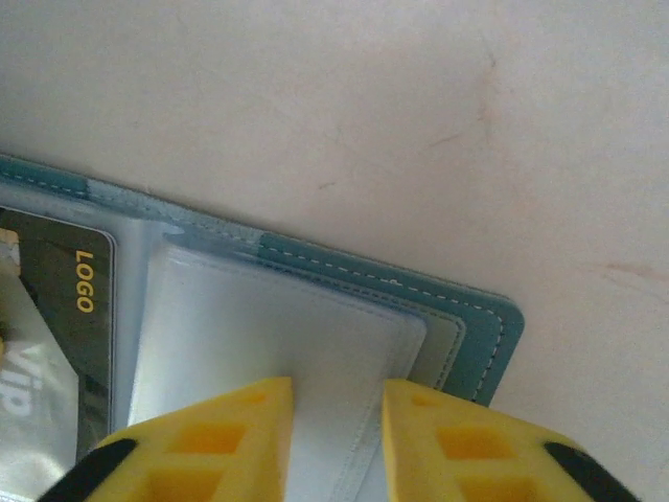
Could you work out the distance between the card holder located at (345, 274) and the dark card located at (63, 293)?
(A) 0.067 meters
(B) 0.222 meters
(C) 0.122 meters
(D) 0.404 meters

A

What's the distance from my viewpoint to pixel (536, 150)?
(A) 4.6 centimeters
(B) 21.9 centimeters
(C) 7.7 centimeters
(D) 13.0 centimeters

C

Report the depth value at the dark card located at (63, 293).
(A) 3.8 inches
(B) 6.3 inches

A

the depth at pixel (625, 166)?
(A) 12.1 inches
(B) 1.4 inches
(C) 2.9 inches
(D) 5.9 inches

C

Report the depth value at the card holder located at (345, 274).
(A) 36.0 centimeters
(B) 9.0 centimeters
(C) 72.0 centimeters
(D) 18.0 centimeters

B

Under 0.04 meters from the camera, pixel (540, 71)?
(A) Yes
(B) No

B

